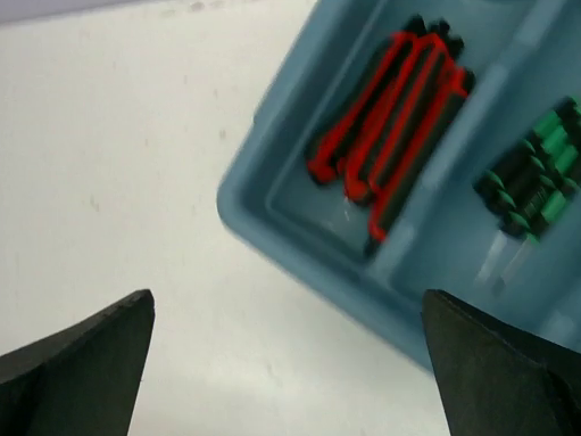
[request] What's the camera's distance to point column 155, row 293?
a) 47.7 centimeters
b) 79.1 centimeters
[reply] a
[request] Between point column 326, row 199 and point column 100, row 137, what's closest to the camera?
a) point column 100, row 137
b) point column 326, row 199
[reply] b
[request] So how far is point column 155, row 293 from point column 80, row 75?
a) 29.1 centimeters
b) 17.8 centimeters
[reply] a
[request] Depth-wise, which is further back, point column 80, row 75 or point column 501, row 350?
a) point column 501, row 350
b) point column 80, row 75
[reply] b
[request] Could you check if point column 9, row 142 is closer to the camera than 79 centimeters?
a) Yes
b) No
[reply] a
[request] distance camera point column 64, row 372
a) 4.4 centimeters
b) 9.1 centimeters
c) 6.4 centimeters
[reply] b
